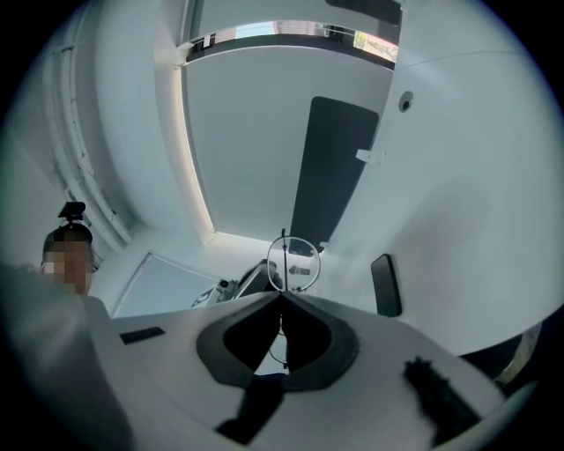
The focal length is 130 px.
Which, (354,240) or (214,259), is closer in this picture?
(354,240)

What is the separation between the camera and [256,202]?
0.800 meters

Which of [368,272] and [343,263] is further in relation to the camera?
[343,263]

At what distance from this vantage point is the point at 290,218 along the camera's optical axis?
84.6cm

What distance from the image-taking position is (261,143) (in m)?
0.560

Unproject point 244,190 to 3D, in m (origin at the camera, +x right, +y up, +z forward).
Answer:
(-0.235, 0.204, 0.759)

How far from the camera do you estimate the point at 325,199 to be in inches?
23.04

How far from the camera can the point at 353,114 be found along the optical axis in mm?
334

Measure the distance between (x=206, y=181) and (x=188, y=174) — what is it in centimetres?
12.8

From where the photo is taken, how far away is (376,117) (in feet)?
1.052

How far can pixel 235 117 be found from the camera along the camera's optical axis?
495mm

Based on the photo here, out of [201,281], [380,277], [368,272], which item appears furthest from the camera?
[201,281]

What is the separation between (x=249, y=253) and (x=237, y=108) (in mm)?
923

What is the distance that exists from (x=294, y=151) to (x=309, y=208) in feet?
0.914

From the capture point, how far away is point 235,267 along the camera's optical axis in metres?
0.941

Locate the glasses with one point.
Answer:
(293, 263)

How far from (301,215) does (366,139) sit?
1.431 feet

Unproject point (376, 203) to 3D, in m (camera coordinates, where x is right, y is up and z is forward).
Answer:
(0.290, 0.068, 0.364)
